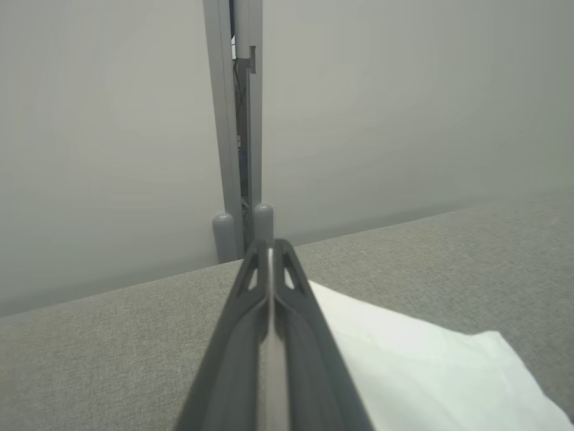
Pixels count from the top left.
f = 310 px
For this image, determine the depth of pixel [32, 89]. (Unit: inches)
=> 13.4 inches
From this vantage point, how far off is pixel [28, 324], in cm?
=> 23.2 centimeters
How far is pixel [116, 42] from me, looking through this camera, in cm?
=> 34.6 centimeters
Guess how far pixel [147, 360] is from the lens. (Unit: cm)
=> 20.7 centimeters
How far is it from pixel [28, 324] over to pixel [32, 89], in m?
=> 0.268 meters
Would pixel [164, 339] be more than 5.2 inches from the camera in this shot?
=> yes
